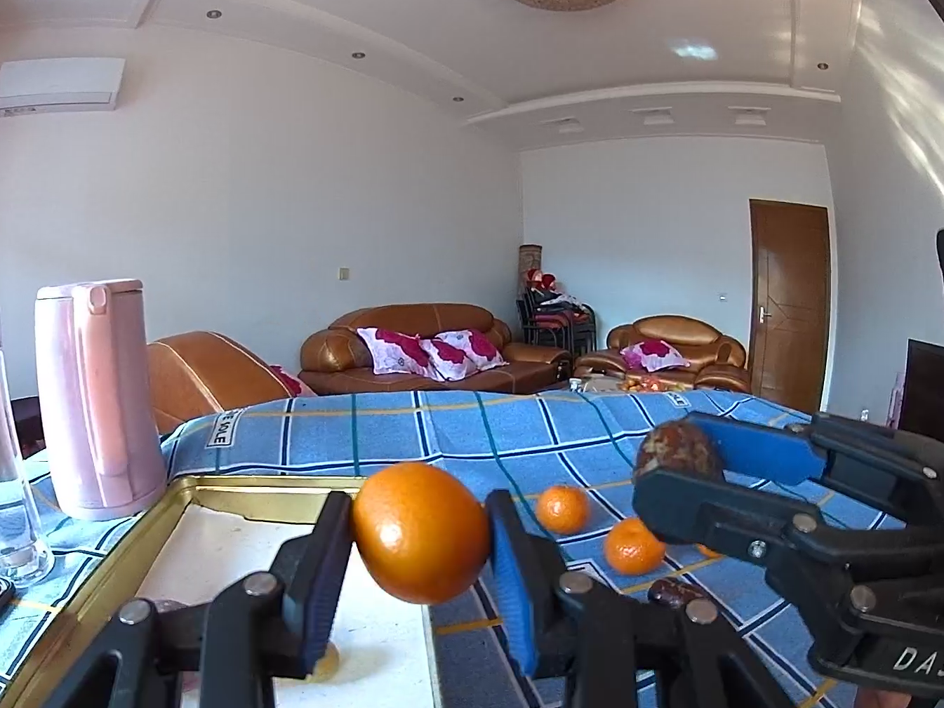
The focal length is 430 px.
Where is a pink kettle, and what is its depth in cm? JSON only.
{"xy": [92, 371], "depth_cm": 26.5}
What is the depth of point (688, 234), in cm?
341.2
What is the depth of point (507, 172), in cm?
426.0
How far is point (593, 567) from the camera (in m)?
0.285
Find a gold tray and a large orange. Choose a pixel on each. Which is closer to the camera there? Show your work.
Gold tray: at (280, 497), depth ≈ 33.4 cm
Large orange: at (420, 529), depth ≈ 9.7 cm
Comparison: 9.7 < 33.4
Closer: large orange
